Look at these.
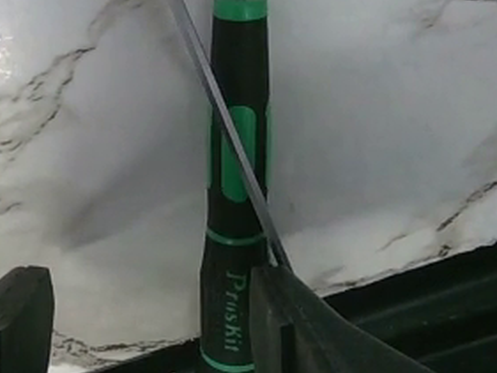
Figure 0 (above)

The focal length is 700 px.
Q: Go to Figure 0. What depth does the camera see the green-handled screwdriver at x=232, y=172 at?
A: Around 14.7 cm.
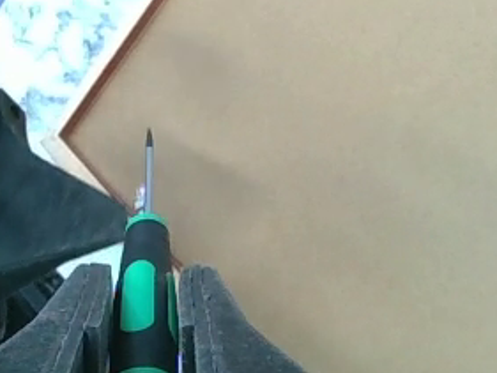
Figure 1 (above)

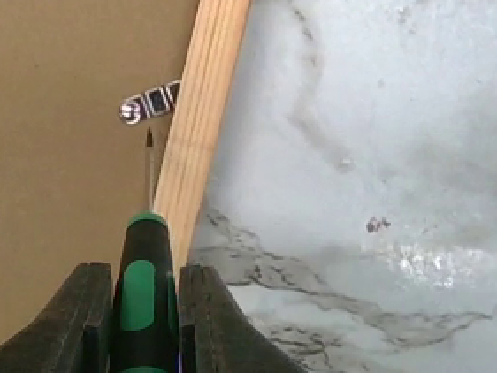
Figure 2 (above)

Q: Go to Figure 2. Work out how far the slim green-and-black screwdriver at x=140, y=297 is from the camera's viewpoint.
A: About 13.0 cm.
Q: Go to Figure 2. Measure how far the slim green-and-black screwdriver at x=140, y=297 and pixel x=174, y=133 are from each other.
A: Around 7.9 cm.
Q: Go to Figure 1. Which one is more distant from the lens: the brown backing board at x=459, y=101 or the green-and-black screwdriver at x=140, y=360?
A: The brown backing board is more distant.
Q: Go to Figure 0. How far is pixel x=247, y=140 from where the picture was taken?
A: Pixel x=247, y=140 sits about 14.4 cm away.
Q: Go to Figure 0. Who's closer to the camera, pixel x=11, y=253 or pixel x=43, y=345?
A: Pixel x=43, y=345, I think.
